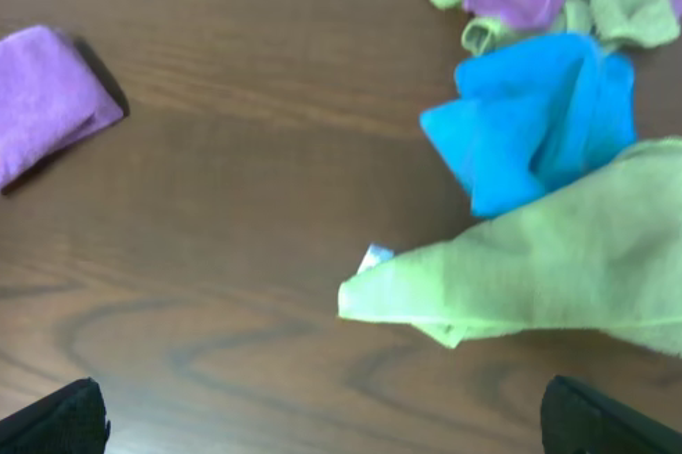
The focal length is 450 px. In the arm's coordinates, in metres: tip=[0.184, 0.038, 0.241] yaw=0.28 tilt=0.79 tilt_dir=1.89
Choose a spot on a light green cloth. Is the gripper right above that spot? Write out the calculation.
Light green cloth: pixel (595, 260)
Spot straight below the gripper: (332, 413)
Error right in the image ≈ 0.186 m
Error up in the image ≈ 0.101 m
Image right, in the arm's axes = (cos(yaw), sin(yaw)) = (cos(0.28), sin(0.28)) = (0.961, 0.276)
Image up, in the arm's axes = (-sin(yaw), cos(yaw)) = (-0.276, 0.961)
Move = error right * image right + error up * image up = 0.186 * (0.961, 0.276) + 0.101 * (-0.276, 0.961) = (0.151, 0.148) m
Target = tip + move = (0.184, 0.038) + (0.151, 0.148) = (0.335, 0.186) m
Distance to move = sqrt(0.151^2 + 0.148^2) = 0.211 m
Lined up (within 0.02 m)? 0.211 >= 0.02, so no
